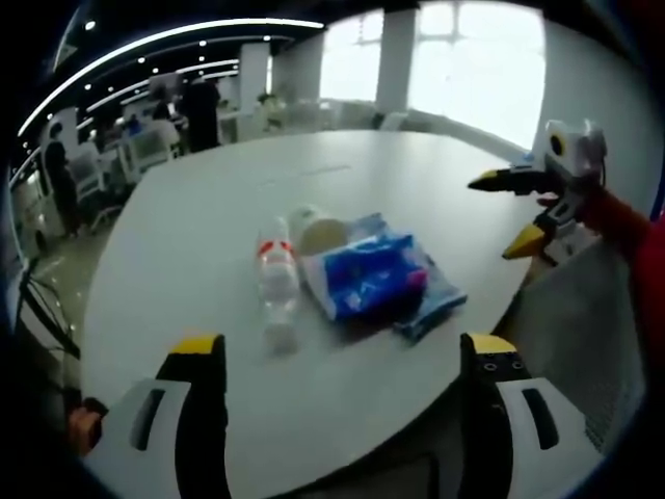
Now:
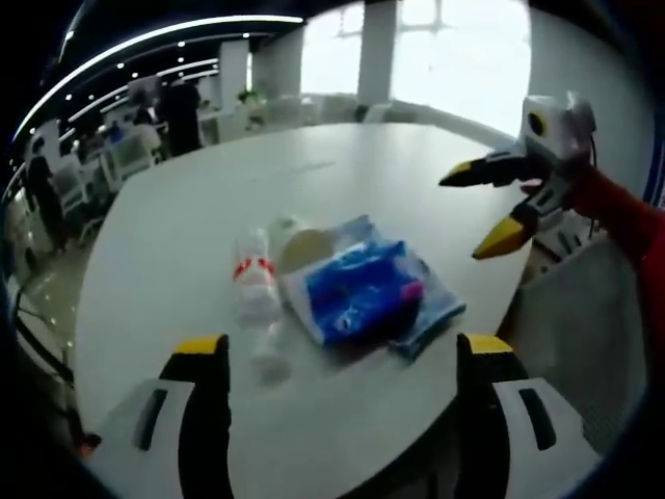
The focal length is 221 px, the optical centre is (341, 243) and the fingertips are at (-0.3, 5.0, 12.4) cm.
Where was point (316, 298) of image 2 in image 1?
[332, 276]
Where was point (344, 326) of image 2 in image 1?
[355, 304]
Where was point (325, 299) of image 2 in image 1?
[340, 278]
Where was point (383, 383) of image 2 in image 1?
[387, 362]
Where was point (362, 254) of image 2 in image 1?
[374, 244]
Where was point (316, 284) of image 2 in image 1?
[333, 263]
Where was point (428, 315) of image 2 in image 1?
[431, 303]
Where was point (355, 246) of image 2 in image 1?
[368, 239]
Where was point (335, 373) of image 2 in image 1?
[343, 349]
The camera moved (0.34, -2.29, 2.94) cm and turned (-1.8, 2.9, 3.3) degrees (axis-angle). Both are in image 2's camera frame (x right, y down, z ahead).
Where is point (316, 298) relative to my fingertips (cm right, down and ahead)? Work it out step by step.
Same point in image 1: (332, 276)
Lens distortion: small
Corrected for the turn = (332, 276) rotated by (1.8, -2.9, -3.3) degrees = (323, 270)
Disparity in y = 270 - 298 = -28 px
Pixels from centre = 270 - 243 = 27 px
Depth = (focal length * move down - pixels from centre * move ahead) / disparity = (221 * (-2.29) - 27 * 2.94) / (-28) = (-506.09 - 79.38) / (-28) = -585.47 / (-28) = 20.9 cm
Right of the camera = (x - centre x) * depth / focal length = (316 - 341) * 20.9 / 221 = -2.4 cm
Down from the camera = (y - centre y) * depth / focal length = (298 - 243) * 20.9 / 221 = 5.2 cm
From the fingertips = (right, down, depth) - fingertips = (-2.4, 5.2, 20.9) - (-0.3, 5.0, 12.4) = (-2.1, 0.2, 8.5) cm
Would the fingertips close on that exact spot? no
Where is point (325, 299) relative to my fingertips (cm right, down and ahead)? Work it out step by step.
Same point in image 1: (340, 278)
Lens distortion: small
Corrected for the turn = (340, 278) rotated by (1.8, -2.9, -3.3) degrees = (331, 271)
Disparity in y = 271 - 299 = -28 px
Pixels from centre = 271 - 243 = 28 px
Depth = (focal length * move down - pixels from centre * move ahead) / disparity = (221 * (-2.29) - 28 * 2.94) / (-28) = (-506.09 - 82.32) / (-28) = -588.41 / (-28) = 21.0 cm
Right of the camera: about -1.5 cm
Down from the camera: about 5.5 cm
From the fingertips = (right, down, depth) - fingertips = (-1.5, 5.5, 21.0) - (-0.3, 5.0, 12.4) = (-1.2, 0.5, 8.6) cm
Would the fingertips close on that exact spot? no
